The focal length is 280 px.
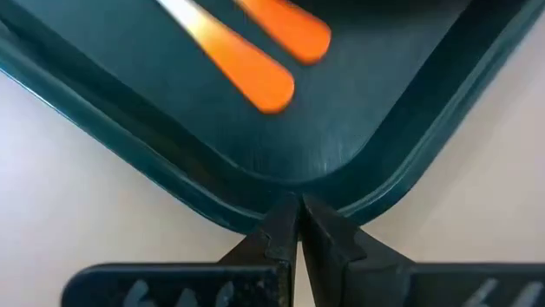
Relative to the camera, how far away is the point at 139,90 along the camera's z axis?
0.139 m

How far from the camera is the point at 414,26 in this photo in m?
0.146

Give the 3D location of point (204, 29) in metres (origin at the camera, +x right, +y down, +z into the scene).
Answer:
(-0.034, -0.062, 0.140)

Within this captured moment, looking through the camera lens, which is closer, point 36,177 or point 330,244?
point 330,244

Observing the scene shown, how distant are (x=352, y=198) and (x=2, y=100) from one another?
177 millimetres

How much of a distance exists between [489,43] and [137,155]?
16.5cm

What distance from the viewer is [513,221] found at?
0.159 meters

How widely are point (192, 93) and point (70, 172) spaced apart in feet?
0.241

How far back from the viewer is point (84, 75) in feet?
0.433

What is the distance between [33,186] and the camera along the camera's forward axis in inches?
5.49

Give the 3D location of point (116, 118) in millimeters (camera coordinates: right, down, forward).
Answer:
(-68, -15, 122)

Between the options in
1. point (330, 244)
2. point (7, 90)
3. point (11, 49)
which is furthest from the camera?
point (7, 90)

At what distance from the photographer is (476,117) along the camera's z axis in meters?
0.157

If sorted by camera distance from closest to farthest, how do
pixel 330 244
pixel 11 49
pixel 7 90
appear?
pixel 330 244 → pixel 11 49 → pixel 7 90

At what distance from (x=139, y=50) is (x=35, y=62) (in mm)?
42

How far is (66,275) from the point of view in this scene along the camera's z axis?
140 millimetres

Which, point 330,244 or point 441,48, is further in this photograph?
point 441,48

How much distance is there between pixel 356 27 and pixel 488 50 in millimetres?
60

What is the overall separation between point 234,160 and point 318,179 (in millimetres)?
44

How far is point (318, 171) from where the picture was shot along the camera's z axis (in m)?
0.146

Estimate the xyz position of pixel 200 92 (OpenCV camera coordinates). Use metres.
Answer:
(-0.036, -0.031, 0.142)

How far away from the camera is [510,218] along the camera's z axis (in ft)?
0.522
